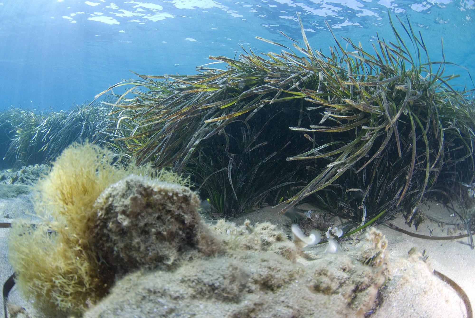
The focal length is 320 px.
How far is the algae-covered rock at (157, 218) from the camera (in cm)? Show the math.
Edges: (94, 244), (221, 245)
Physical span ~ 15.9 cm
Span in the image = sqrt((221 - 94)**2 + (245 - 244)**2) = 127 px
Distance from the camera = focal length * physical span / span in the image = 320 * 15.9 / 127 = 40.1 cm
